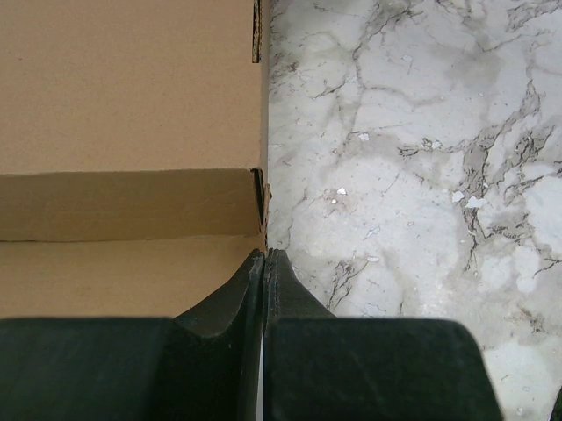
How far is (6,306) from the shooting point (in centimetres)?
17.8

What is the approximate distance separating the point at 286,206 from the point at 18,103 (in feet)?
0.450

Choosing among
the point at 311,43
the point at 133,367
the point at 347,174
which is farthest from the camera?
the point at 311,43

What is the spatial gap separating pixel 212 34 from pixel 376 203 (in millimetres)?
127

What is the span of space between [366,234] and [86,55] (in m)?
0.169

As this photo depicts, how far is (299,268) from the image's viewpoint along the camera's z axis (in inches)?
7.33

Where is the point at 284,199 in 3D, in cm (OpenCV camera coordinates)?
(0.0, -0.9, 20.5)

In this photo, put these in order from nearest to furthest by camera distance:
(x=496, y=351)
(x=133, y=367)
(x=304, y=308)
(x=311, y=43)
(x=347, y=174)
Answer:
(x=133, y=367)
(x=304, y=308)
(x=496, y=351)
(x=347, y=174)
(x=311, y=43)

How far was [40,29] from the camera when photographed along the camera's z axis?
0.567 ft

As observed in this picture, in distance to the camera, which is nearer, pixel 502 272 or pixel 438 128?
pixel 502 272

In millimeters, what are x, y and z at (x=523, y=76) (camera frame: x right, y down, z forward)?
(173, -100, 245)

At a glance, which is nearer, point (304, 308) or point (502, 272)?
point (304, 308)

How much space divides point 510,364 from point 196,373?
0.593 ft

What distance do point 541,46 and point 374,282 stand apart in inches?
9.16

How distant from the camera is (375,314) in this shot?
0.176 metres

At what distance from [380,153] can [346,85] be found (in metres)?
0.061

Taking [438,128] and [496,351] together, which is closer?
[496,351]

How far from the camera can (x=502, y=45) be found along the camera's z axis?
0.259m

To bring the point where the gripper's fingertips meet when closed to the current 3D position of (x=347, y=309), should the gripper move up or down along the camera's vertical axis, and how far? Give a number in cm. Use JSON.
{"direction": "down", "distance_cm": 3.0}

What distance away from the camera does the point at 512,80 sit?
244 millimetres

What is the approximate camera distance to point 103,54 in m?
0.163

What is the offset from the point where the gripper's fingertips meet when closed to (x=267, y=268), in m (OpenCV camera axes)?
(0.001, 0.000, -0.031)

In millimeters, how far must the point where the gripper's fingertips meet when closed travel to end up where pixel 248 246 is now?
41

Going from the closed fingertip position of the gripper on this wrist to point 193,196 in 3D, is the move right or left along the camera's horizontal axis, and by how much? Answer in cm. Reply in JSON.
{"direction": "left", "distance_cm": 3.3}

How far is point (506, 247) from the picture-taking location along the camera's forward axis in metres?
0.190

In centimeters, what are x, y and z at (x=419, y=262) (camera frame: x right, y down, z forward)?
(7.4, 2.6, 18.7)

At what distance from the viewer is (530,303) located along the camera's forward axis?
0.583 feet
